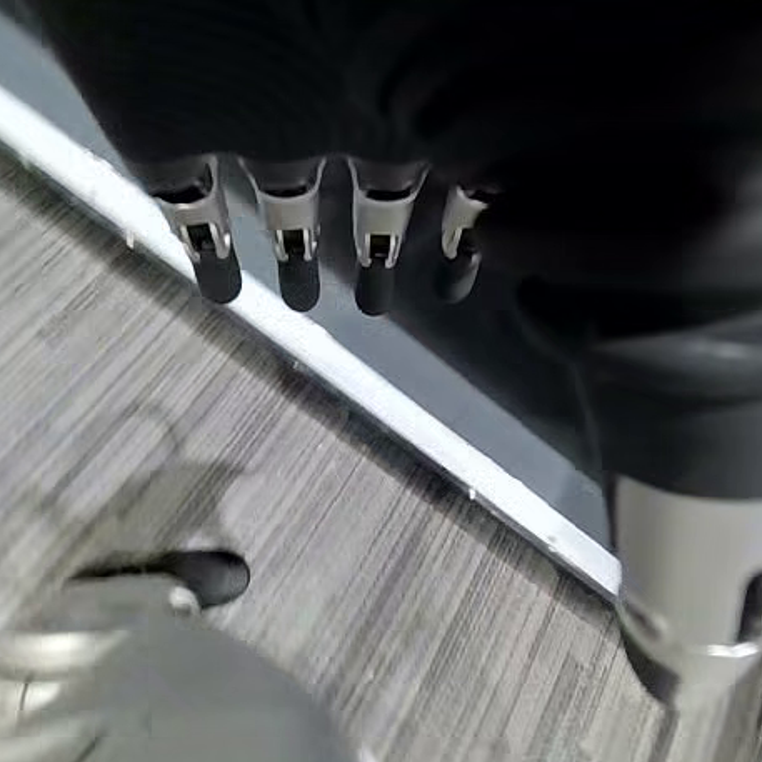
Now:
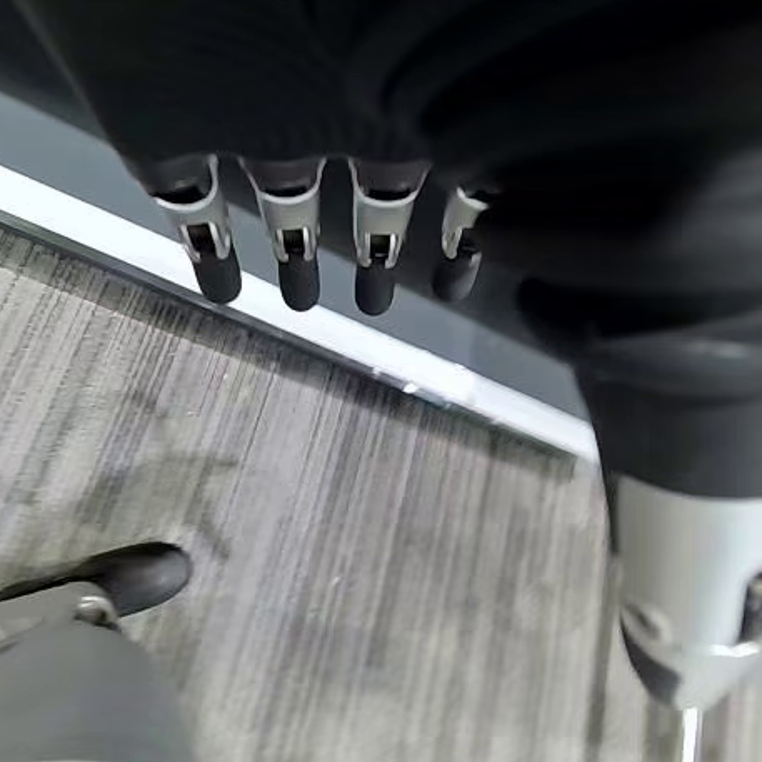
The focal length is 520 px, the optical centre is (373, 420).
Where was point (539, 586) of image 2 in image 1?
[576, 750]
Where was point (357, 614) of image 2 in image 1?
[382, 721]
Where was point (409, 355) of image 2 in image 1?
[503, 479]
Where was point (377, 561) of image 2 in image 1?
[415, 670]
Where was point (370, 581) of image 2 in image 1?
[404, 689]
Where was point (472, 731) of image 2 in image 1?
out of view
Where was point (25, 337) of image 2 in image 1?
[167, 371]
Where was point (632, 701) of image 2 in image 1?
out of view
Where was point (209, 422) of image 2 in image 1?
[296, 486]
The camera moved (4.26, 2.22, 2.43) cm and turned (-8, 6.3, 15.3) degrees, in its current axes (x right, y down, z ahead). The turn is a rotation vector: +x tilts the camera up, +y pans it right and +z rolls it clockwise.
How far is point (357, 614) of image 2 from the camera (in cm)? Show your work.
Same point in image 1: (382, 721)
Lens distortion: small
Without the rotation = (382, 721) rotated by (8, -6.3, -15.3) degrees = (391, 626)
Disparity in x = 391 − 357 = 34 px
Pixels from centre = 391 − 373 = 18 px
Depth = (focal length × move right − pixels from centre × move ahead) / disparity = (520 × 4.26 − 18 × 2.43) / 34 = (2215.2 − 43.74) / 34 = 2171.46 / 34 = 63.9 cm
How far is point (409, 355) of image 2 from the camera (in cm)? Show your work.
Same point in image 1: (503, 479)
Lens distortion: small
Without the rotation = (503, 479) rotated by (8, -6.3, -15.3) degrees = (445, 378)
Disparity in x = 445 − 409 = 36 px
Pixels from centre = 445 − 373 = 72 px
Depth = (focal length × move right − pixels from centre × move ahead) / disparity = (520 × 4.26 − 72 × 2.43) / 36 = (2215.2 − 174.96) / 36 = 2040.24 / 36 = 56.7 cm
